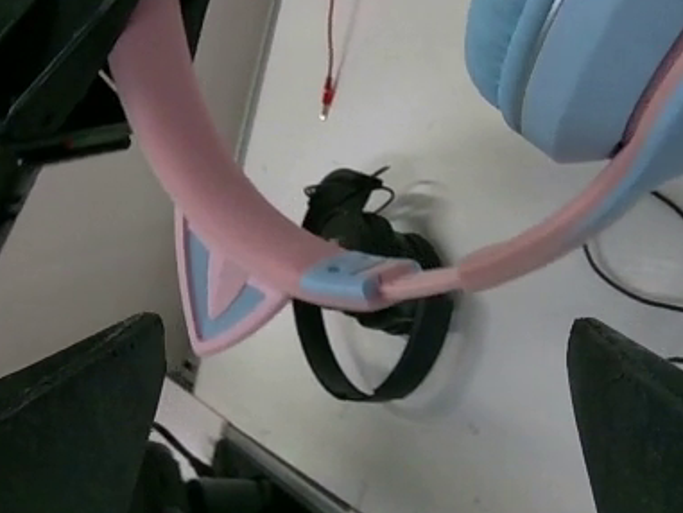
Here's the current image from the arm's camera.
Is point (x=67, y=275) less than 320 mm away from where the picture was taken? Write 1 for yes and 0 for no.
0
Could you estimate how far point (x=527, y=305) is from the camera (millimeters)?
390 mm
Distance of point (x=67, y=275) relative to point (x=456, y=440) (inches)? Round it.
20 in
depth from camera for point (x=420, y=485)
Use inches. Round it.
17 in
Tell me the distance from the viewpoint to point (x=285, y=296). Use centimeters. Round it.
21 cm
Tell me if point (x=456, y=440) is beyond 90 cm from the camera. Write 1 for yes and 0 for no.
0
